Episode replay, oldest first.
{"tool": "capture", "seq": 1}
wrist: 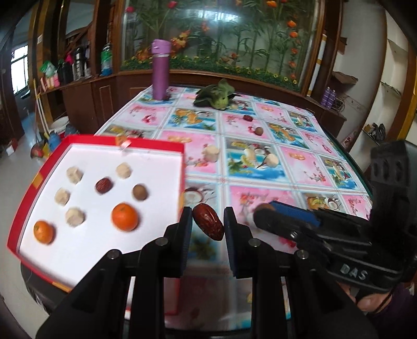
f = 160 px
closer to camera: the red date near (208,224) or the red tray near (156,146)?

red date

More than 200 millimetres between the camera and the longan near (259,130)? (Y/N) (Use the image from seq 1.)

Y

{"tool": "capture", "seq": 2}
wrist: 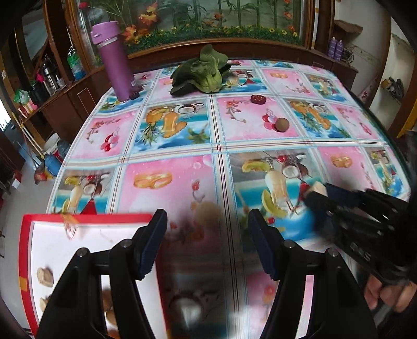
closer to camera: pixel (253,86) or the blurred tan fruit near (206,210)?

blurred tan fruit near (206,210)

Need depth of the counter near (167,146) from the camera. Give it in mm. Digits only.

225

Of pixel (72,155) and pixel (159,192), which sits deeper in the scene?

pixel (72,155)

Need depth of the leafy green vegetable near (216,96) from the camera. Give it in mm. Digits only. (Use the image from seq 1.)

447

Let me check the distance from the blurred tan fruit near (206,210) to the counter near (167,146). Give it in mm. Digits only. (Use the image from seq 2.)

112

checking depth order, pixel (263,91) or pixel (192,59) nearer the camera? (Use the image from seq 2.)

pixel (192,59)

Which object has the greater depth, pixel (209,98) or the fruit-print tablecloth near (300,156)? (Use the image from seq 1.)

pixel (209,98)

